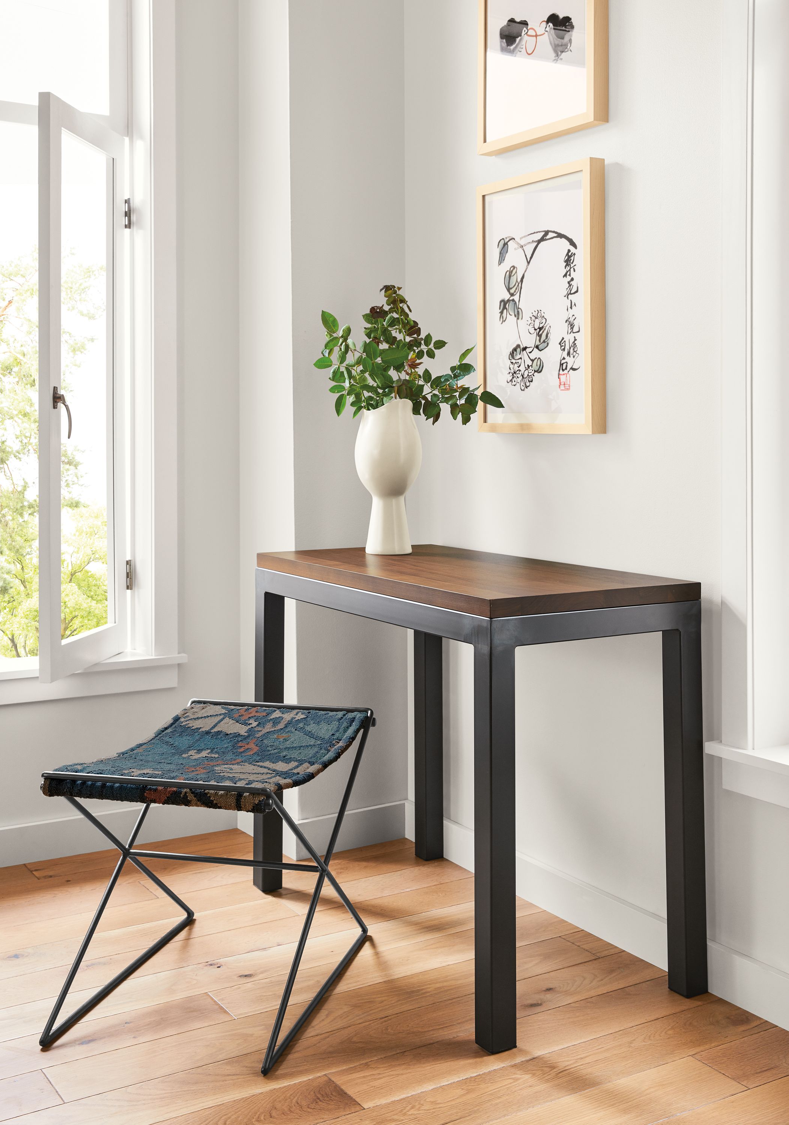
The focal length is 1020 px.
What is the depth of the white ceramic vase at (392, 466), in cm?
244.5
